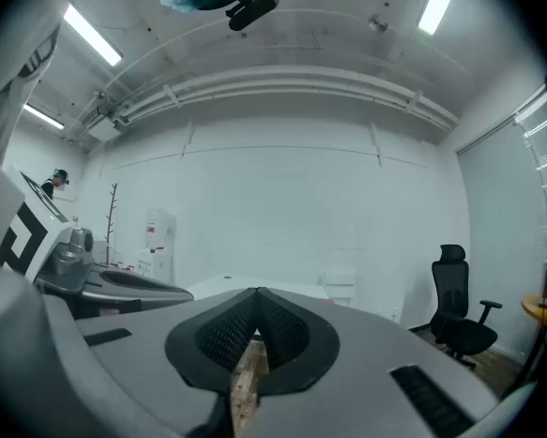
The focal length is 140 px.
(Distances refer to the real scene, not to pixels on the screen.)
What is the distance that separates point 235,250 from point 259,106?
1.80 m

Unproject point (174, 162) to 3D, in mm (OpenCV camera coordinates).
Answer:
(-1273, -738, 1517)

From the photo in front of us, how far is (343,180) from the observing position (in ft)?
4.39

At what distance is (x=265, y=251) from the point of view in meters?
1.30

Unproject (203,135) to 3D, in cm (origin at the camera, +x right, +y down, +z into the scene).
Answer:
(-89.4, -108.4, 153.2)

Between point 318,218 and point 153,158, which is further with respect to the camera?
point 153,158

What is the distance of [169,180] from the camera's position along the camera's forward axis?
148.9 cm

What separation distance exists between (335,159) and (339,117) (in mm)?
641

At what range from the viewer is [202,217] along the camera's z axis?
4.570 feet

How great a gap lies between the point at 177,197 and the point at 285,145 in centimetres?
137.7

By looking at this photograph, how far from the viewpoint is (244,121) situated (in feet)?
4.98

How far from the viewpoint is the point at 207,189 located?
4.685ft

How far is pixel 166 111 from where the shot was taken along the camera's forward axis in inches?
67.06

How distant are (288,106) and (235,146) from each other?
86.6 cm

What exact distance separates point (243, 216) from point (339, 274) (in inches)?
41.48

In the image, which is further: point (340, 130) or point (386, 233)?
point (340, 130)

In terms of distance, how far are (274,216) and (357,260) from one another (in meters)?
0.91

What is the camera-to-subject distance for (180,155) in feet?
4.99

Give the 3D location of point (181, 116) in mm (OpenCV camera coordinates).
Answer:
(-1393, -1589, 1627)

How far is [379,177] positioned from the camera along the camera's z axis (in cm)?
131.3
